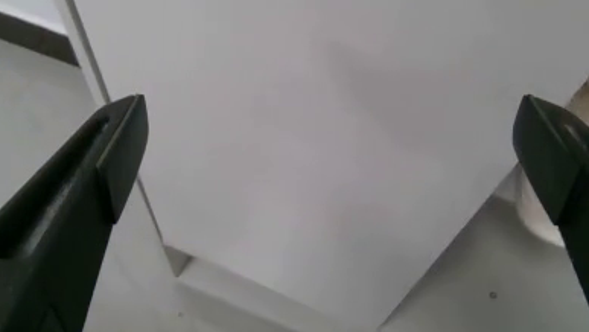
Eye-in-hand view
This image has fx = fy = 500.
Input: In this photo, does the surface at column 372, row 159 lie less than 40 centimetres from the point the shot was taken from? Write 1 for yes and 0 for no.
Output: 1
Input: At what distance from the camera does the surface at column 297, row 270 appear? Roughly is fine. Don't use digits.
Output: fifty-one centimetres
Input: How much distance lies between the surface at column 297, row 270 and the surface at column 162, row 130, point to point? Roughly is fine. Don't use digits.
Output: twenty-two centimetres
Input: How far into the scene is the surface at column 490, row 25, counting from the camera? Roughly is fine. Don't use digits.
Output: twenty-one centimetres
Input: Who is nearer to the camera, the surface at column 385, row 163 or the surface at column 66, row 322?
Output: the surface at column 66, row 322
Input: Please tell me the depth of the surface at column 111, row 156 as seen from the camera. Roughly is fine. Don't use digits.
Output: eleven centimetres
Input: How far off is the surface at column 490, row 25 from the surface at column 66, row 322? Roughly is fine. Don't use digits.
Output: nineteen centimetres
